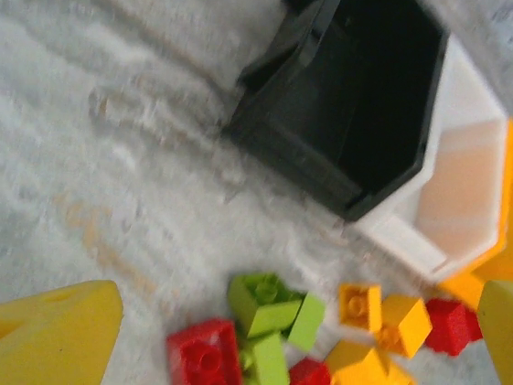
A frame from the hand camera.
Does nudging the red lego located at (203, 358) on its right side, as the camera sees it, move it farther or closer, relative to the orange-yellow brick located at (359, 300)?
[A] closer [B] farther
[B]
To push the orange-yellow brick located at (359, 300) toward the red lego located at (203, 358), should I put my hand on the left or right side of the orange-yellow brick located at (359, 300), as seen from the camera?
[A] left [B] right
[B]
